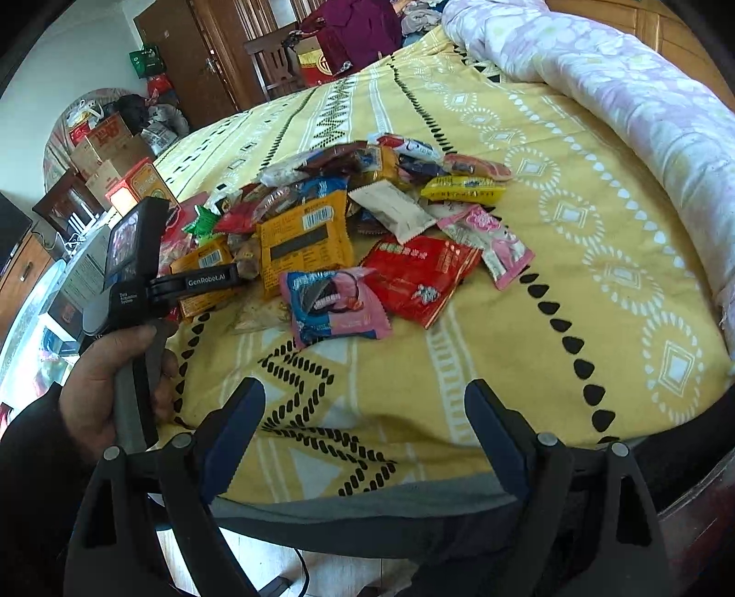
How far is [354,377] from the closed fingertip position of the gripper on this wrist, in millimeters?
54

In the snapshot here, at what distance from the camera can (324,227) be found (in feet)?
0.747

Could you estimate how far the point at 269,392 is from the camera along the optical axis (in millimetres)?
193

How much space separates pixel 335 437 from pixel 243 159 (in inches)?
24.55

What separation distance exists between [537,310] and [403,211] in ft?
0.482

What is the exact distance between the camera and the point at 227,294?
0.279 m

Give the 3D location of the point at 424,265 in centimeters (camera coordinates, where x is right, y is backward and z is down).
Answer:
(4.6, -22.2, -3.2)

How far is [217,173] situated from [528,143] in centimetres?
62.8

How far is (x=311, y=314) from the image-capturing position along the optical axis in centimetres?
21.0

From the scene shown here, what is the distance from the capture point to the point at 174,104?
67.31 inches

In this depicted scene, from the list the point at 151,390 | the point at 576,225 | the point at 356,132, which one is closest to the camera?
the point at 151,390

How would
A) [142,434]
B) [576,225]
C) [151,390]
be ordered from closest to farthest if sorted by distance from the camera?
[142,434]
[151,390]
[576,225]

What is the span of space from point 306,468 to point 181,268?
0.243 metres

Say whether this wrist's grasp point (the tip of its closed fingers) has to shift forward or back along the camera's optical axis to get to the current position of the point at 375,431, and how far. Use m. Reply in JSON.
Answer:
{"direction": "forward", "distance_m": 0.039}

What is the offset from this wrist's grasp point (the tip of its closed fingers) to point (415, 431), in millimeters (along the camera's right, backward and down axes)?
(29, -31, 41)

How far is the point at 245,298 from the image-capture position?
0.894ft

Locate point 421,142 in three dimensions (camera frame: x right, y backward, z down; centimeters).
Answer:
(7.9, -35.3, -23.5)

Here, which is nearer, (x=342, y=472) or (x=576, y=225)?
(x=342, y=472)

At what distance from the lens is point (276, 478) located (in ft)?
0.562

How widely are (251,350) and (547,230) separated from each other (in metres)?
0.307

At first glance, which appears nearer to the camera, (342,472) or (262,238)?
(342,472)

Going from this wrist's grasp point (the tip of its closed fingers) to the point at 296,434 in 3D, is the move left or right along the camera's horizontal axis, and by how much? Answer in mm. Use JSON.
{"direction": "left", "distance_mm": 52}

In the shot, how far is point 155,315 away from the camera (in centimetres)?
17.4

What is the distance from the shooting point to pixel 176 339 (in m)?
0.267

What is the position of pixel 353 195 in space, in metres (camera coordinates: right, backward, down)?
(-0.013, -0.265, -0.109)

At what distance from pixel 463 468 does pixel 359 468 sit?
0.070 m

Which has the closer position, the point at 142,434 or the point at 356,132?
the point at 142,434
